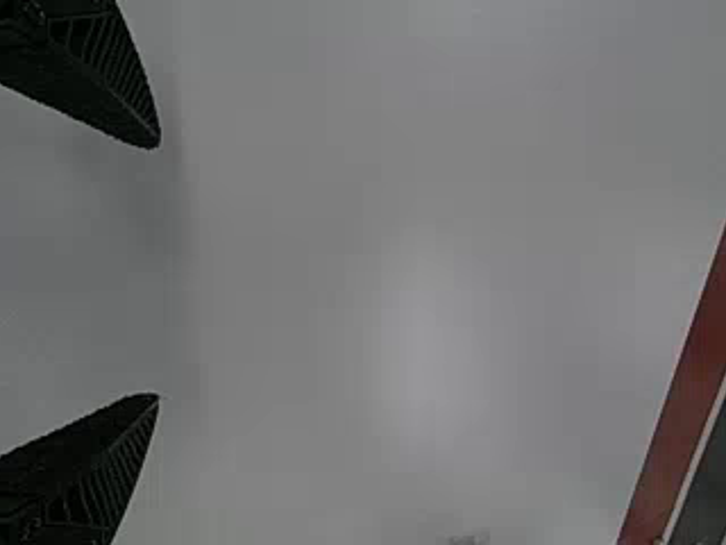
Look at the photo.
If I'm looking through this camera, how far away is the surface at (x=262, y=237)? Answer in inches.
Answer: 9.1in
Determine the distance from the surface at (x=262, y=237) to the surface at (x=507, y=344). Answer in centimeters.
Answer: 20.0cm
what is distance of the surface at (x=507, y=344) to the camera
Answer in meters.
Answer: 0.347m
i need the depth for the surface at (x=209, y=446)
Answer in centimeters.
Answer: 25.6cm
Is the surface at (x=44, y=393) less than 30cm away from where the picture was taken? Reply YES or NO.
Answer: YES
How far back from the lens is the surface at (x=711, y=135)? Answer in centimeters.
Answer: 38.1cm
